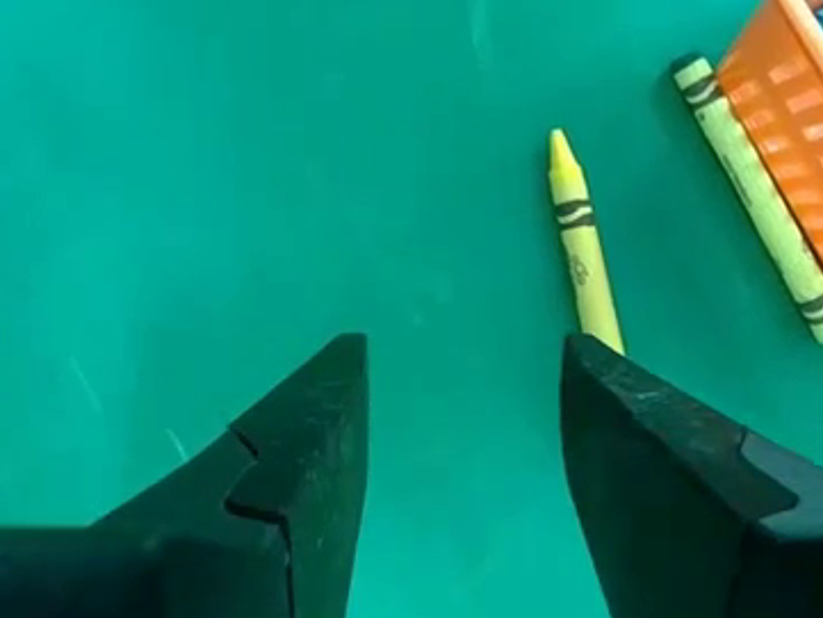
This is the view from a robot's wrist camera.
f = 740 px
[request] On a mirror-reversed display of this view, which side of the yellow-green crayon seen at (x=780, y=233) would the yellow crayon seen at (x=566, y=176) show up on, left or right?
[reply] right
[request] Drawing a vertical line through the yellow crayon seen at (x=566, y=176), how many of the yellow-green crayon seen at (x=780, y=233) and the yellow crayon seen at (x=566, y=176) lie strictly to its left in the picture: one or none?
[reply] none
